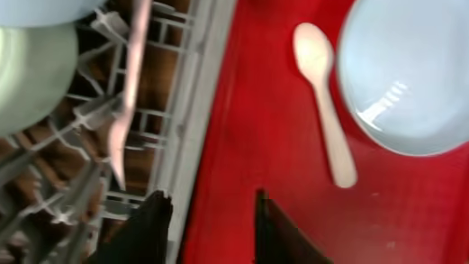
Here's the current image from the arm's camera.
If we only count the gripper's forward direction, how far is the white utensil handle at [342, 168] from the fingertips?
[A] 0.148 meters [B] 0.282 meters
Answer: [A]
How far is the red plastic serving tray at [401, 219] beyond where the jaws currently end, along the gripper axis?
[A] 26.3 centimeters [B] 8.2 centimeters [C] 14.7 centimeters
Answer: [C]
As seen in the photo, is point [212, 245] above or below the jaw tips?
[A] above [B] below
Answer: [B]
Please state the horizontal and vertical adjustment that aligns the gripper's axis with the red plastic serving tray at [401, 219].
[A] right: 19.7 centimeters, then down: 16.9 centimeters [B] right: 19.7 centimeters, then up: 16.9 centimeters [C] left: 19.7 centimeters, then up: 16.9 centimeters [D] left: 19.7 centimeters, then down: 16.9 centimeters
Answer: [A]
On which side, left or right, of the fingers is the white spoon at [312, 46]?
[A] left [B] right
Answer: [B]
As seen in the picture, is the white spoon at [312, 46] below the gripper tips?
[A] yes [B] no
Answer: [B]
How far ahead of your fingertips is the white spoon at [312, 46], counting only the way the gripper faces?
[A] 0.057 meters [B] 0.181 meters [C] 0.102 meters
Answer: [B]
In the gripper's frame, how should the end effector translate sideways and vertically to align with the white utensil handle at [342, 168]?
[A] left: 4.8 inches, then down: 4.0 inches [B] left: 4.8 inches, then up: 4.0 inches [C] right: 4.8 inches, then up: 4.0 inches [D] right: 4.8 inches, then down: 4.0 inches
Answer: [D]
